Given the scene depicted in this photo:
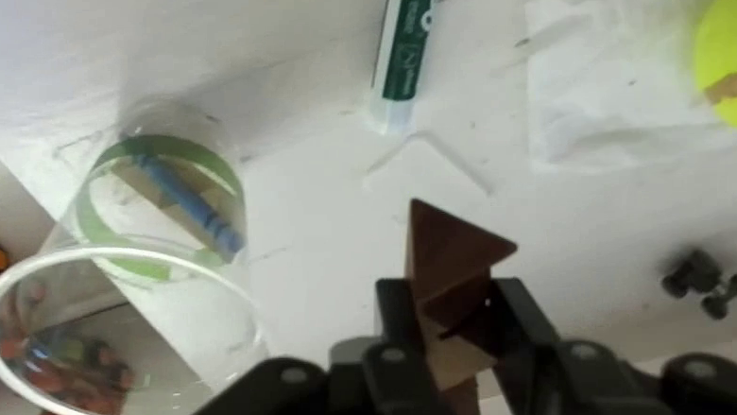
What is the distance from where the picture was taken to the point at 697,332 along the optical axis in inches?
15.99

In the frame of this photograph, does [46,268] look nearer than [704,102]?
Yes

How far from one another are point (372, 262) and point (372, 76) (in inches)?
4.37

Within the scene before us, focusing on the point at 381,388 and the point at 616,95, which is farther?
the point at 616,95

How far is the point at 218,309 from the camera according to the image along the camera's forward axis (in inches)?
14.82

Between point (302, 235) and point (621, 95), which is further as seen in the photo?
point (302, 235)

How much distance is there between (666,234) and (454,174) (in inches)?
4.65

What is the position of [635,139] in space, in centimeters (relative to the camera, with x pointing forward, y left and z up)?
(31.3, -11.7, 3.0)

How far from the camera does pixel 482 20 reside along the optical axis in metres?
0.271

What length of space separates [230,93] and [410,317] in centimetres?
17.0

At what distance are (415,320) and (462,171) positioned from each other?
7.16 inches

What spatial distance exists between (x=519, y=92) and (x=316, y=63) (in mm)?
85

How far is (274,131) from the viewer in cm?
30.0

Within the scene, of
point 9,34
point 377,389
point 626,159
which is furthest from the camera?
point 626,159

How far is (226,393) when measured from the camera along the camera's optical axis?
0.371 ft

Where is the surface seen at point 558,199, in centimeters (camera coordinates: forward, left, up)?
(33.5, -9.0, 0.3)

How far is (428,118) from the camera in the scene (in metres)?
0.300

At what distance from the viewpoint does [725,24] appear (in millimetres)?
246

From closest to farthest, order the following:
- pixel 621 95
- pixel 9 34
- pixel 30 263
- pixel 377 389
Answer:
pixel 377 389
pixel 30 263
pixel 9 34
pixel 621 95

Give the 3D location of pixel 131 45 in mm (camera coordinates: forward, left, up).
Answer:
(269, 93, 63)

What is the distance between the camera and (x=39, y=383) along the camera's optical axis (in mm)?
238

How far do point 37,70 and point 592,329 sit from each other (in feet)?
1.043

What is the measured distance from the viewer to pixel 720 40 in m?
0.247
